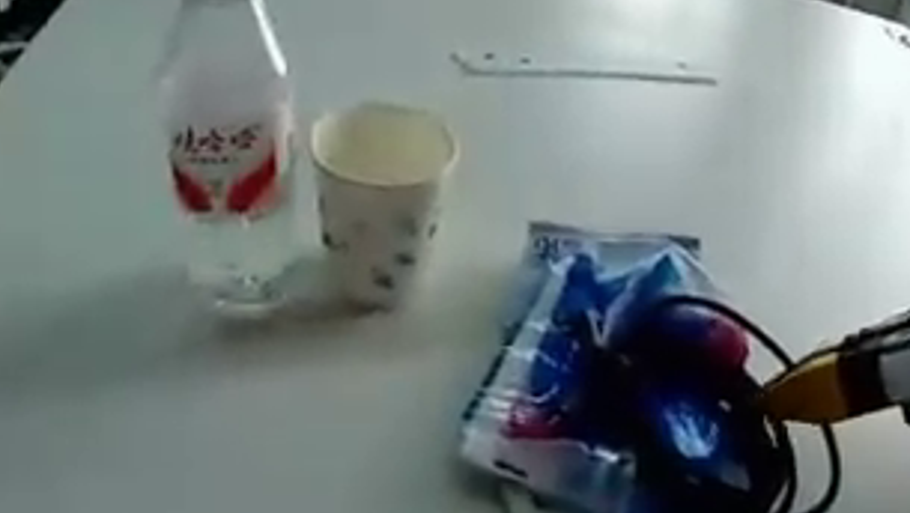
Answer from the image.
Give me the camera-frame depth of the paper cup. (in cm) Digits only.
30.6
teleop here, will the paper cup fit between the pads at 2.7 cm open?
No.
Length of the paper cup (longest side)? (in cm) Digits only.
9.8
